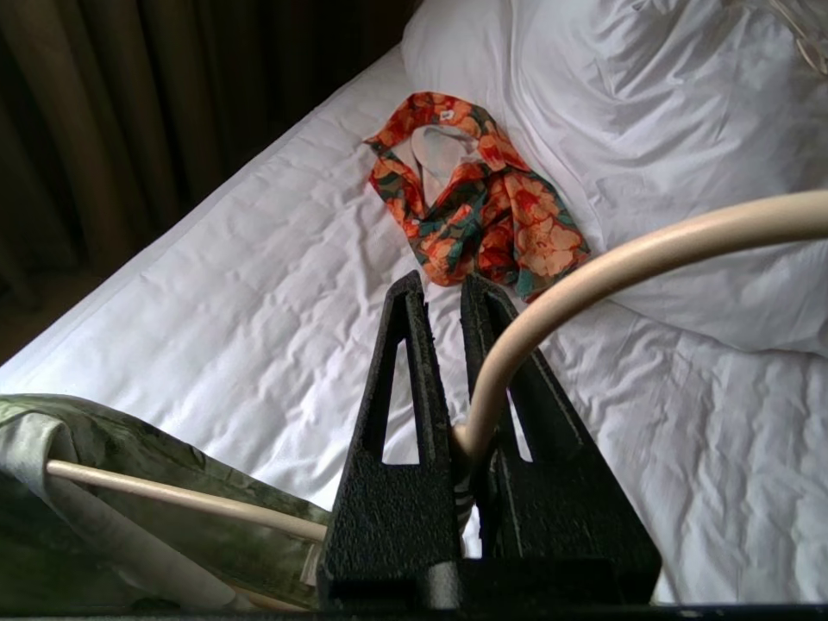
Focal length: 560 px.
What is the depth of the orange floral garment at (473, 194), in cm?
87.7
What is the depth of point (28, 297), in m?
1.527
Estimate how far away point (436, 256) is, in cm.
83.6
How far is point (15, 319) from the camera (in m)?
1.497
